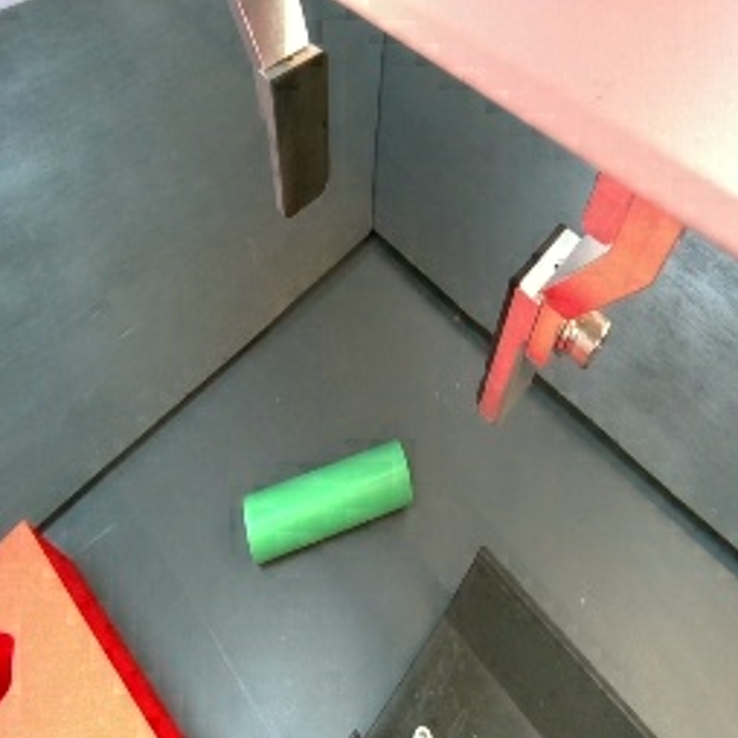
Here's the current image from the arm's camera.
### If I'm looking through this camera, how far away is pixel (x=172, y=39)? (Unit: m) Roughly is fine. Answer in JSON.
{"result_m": 0.31}

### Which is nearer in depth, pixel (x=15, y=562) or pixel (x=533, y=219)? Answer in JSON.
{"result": "pixel (x=15, y=562)"}

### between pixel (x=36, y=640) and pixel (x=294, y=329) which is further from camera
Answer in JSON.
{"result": "pixel (x=294, y=329)"}

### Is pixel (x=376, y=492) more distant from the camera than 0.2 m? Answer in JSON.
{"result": true}

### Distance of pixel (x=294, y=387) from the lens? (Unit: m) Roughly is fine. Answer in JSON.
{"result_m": 0.34}

